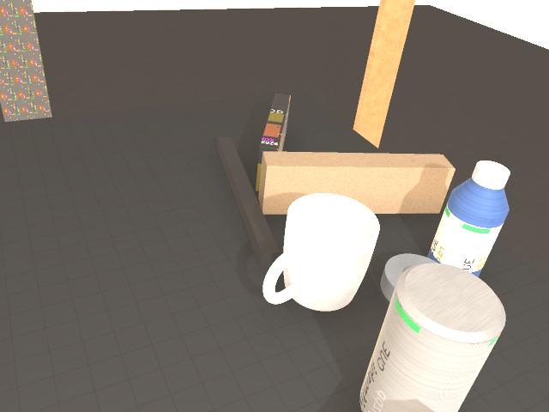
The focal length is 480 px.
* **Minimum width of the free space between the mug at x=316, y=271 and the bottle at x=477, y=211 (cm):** 8.5
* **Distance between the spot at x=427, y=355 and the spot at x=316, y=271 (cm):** 13.8
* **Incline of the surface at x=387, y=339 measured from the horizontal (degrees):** 90
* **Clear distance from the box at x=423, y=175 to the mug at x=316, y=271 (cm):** 7.3
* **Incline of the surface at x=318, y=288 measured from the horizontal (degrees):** 84
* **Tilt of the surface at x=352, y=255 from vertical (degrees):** 0
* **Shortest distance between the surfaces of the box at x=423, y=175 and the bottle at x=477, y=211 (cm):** 6.5
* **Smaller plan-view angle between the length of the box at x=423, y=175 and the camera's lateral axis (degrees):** 8
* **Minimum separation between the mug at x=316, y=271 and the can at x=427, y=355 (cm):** 6.5
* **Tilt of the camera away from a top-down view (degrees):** 55
